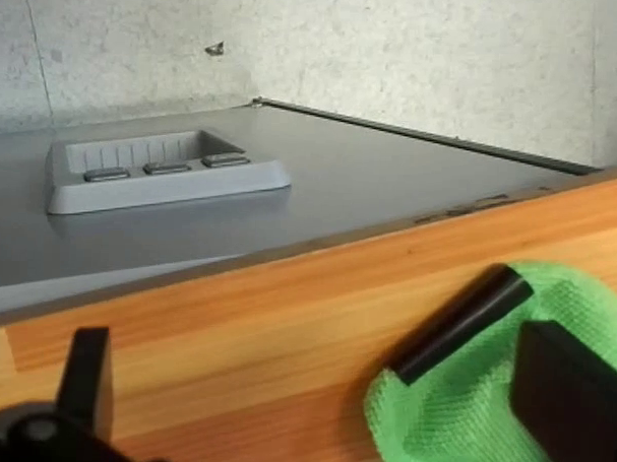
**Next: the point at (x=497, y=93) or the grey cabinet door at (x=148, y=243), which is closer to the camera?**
grey cabinet door at (x=148, y=243)

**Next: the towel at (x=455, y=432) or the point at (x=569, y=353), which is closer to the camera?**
point at (x=569, y=353)

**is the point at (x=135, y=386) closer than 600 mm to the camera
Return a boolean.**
True

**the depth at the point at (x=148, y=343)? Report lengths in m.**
0.232

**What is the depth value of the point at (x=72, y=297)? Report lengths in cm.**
23.4

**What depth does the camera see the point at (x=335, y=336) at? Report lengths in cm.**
25.1

